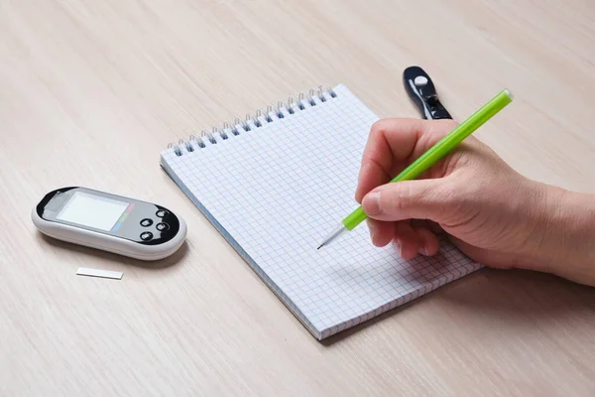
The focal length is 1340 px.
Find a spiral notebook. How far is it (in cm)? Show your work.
Location: (300, 206)
Endpoints: (223, 126), (399, 305)
Apparent span = √((399 - 223)² + (305 - 126)²) = 251 px
Physical span ≈ 16.6 cm
Depth = focal length · physical span / apparent span = 1340 · 16.6 / 251 = 88.6 cm
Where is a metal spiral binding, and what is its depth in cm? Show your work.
Location: (255, 121)
Endpoints: (174, 151), (334, 91)
Apparent span = √((334 - 174)² + (151 - 91)²) = 171 px
Physical span ≈ 12.1 cm
Depth = focal length · physical span / apparent span = 1340 · 12.1 / 171 = 94.8 cm
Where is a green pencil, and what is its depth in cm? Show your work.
Location: (430, 157)
Endpoints: (317, 248), (510, 93)
Apparent span = √((510 - 317)² + (248 - 93)²) = 248 px
Physical span ≈ 15.5 cm
Depth = focal length · physical span / apparent span = 1340 · 15.5 / 248 = 83.8 cm
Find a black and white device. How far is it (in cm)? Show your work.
Location: (110, 222)
Endpoints: (33, 208), (183, 238)
Apparent span = √((183 - 33)² + (238 - 208)²) = 153 px
Physical span ≈ 9.8 cm
Depth = focal length · physical span / apparent span = 1340 · 9.8 / 153 = 85.8 cm
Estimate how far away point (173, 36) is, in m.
1.03
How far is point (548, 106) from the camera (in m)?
0.98
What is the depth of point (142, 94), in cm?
97.6
